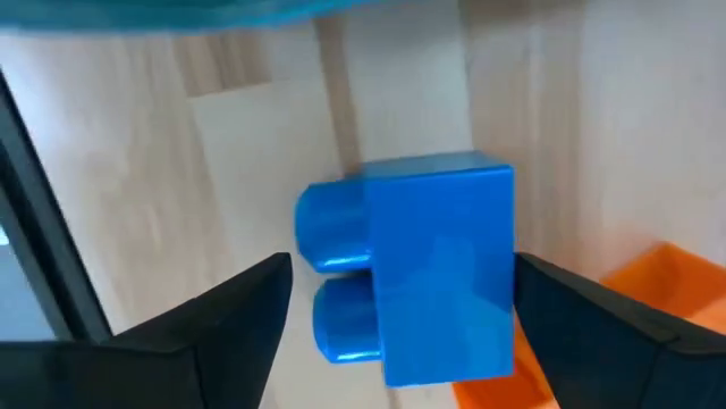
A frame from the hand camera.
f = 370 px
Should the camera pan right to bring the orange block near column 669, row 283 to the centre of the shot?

yes

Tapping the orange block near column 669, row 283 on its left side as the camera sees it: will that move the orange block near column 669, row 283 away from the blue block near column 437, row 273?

yes

